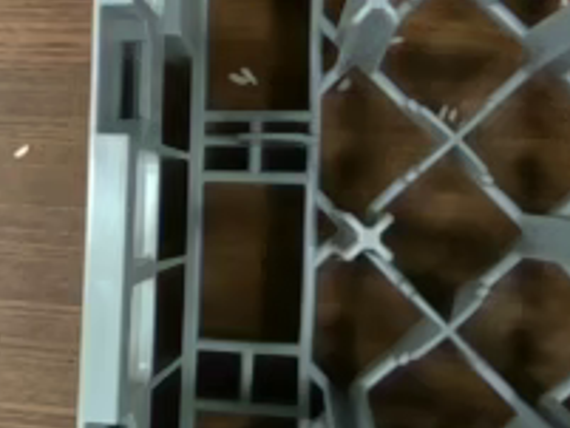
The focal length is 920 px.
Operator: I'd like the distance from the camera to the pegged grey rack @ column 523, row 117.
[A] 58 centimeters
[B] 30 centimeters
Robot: [B]
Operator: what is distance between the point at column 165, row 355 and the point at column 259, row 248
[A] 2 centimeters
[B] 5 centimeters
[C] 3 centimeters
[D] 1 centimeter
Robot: [B]
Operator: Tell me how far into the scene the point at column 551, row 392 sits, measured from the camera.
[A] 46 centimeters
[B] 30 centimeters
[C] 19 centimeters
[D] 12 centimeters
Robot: [B]
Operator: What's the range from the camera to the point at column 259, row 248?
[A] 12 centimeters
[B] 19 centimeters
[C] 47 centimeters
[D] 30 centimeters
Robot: [D]
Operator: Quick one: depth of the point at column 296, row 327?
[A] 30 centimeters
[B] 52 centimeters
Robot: [A]
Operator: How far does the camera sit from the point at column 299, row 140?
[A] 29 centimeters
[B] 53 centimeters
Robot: [A]
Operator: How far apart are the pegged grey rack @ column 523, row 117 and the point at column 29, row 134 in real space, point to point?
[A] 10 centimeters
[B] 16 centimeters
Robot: [B]
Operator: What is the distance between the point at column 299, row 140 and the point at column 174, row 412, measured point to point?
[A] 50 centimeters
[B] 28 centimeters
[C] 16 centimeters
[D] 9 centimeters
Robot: [D]
